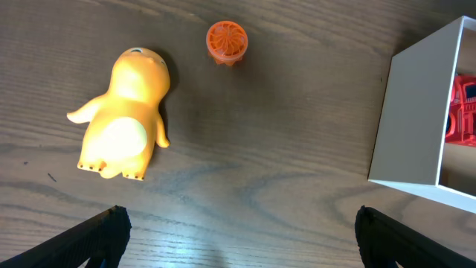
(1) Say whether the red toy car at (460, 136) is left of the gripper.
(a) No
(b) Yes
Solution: a
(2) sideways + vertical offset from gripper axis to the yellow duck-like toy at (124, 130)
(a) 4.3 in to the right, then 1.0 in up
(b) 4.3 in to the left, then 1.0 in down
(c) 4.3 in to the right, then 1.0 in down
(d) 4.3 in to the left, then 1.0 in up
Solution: b
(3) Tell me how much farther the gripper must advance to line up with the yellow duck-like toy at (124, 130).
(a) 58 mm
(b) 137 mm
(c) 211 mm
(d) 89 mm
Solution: b
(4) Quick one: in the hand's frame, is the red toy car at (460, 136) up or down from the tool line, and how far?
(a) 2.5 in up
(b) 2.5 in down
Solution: b
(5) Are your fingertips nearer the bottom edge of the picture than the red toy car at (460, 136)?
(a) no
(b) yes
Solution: b
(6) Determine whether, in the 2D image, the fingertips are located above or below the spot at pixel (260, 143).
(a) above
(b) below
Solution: b
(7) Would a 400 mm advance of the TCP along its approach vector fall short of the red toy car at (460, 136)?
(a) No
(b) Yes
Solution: a
